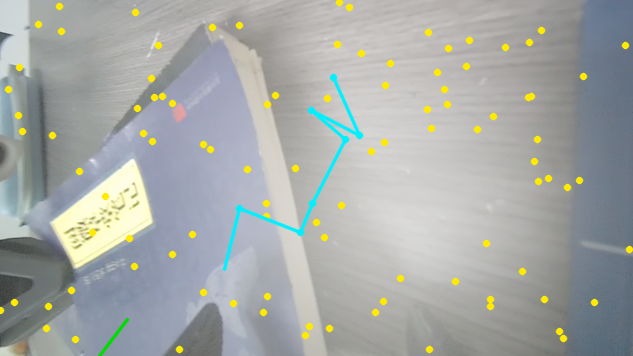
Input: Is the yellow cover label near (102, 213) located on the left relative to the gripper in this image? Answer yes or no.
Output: Yes
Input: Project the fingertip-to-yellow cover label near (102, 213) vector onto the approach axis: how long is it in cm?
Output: Around 7 centimetres
